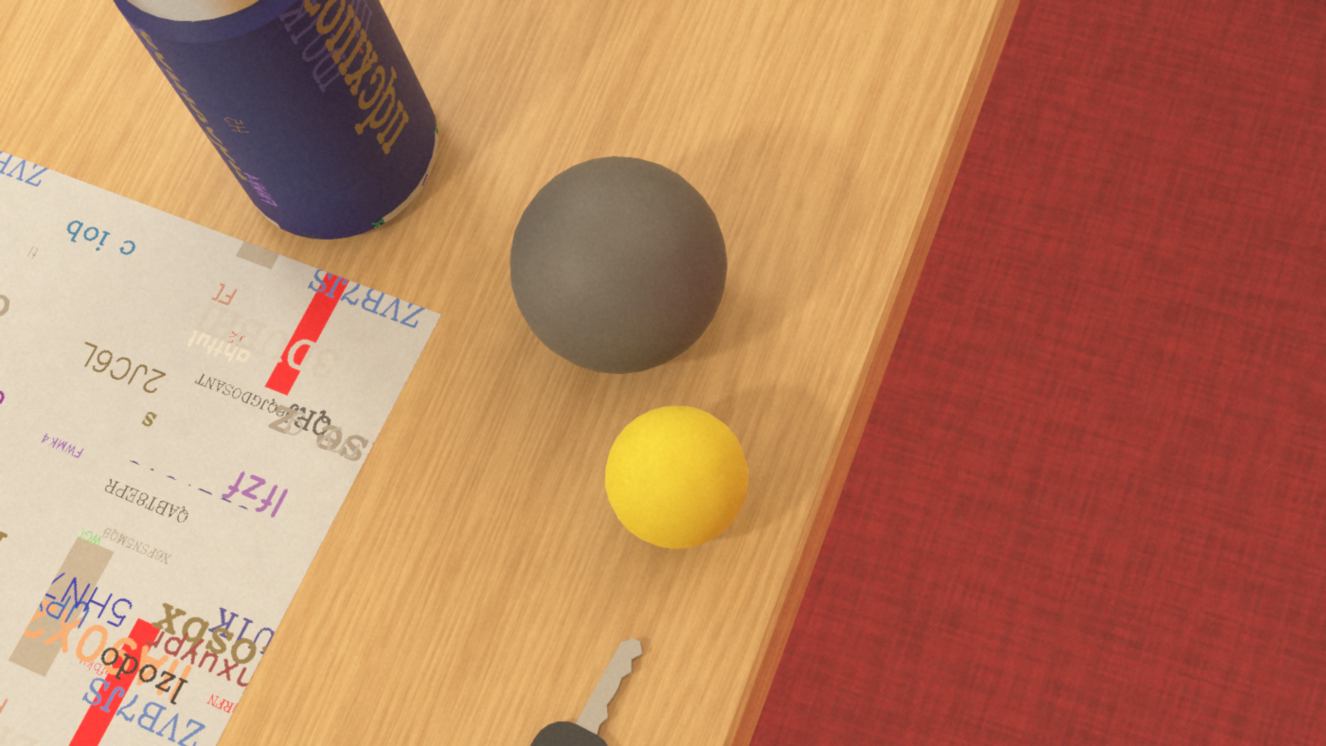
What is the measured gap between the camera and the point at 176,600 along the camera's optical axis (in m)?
0.676

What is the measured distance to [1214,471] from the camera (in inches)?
62.95

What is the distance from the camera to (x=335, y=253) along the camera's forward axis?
28.25 inches

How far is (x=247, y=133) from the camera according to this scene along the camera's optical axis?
64.9 cm

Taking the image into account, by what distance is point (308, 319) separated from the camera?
2.326 feet

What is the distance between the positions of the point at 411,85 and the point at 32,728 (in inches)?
9.19

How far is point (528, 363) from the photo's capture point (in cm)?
69.1

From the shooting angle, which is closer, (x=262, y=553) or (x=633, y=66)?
(x=262, y=553)

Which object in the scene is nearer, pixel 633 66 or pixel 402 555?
pixel 402 555

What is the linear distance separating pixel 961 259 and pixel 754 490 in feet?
3.489

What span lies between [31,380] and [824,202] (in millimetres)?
269

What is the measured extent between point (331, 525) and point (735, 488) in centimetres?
13.5

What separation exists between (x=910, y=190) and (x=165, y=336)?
25.0 centimetres

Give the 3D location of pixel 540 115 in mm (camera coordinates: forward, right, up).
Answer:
(727, -41, 87)

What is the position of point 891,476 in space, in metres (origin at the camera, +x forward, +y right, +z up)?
(1.635, 0.174, -0.079)

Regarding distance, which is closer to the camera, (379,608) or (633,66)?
(379,608)

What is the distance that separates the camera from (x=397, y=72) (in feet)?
2.212

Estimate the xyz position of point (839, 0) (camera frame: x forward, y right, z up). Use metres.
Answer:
(0.727, 0.060, 0.126)

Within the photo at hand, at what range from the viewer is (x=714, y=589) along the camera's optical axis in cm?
65.2

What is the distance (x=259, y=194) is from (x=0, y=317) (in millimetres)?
107

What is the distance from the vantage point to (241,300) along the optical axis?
2.347 ft
